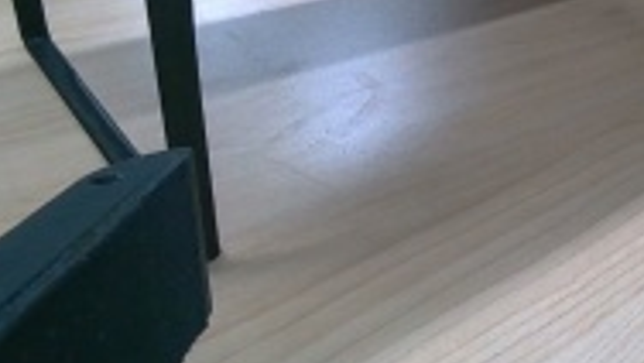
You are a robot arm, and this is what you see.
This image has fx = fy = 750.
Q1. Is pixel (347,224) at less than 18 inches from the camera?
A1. yes

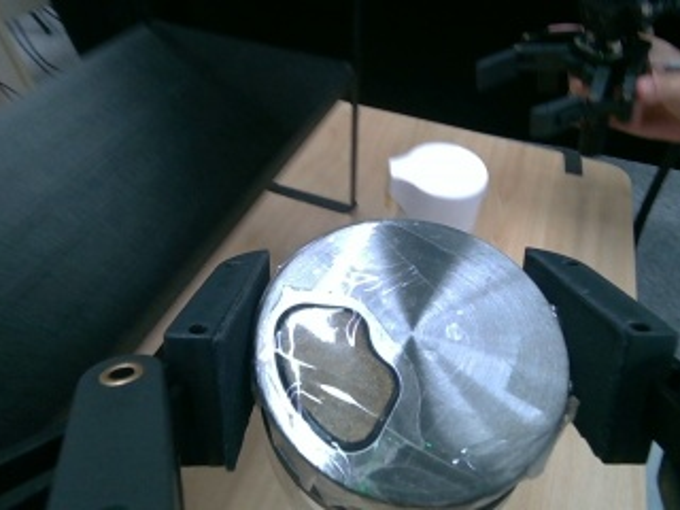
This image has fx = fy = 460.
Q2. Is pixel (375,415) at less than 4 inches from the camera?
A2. yes

